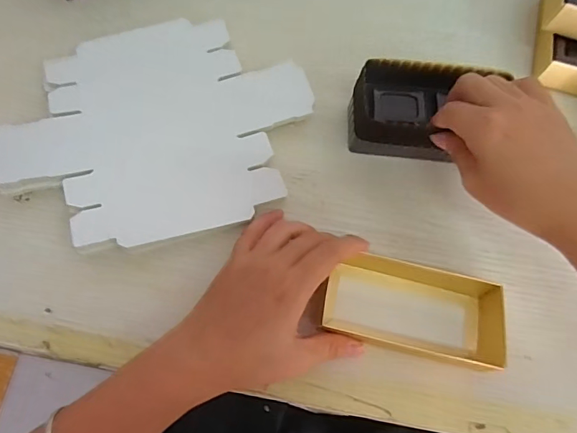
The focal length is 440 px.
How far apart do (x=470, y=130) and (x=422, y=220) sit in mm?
98

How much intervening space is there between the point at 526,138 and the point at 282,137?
0.17m

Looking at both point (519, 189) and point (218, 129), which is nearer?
point (519, 189)

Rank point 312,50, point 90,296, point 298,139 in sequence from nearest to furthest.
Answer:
point 90,296 < point 298,139 < point 312,50

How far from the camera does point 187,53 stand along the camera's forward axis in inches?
14.11

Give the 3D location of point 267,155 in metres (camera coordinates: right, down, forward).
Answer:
(-0.019, -0.049, 0.345)

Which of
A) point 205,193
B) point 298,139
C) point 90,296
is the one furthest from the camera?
point 298,139

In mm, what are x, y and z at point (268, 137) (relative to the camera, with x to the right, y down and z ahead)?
(-18, -65, 353)

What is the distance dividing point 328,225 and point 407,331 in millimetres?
94

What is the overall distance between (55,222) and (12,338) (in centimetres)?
8.3

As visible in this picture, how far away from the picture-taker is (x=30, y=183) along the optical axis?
0.30m

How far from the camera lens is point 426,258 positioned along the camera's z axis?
351 mm

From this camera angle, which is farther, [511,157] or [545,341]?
[545,341]

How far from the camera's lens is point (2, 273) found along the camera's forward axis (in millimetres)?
296

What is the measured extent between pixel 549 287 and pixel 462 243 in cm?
6.5

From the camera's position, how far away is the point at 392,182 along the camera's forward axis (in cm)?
37.1

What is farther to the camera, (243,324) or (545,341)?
(545,341)

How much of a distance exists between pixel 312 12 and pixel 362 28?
5.2 cm

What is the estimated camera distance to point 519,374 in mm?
332

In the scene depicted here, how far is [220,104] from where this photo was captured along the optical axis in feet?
1.16

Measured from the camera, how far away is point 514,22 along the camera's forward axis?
0.45m

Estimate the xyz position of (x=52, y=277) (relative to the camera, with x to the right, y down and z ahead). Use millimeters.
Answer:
(-169, 43, 297)

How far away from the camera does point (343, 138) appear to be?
0.38m
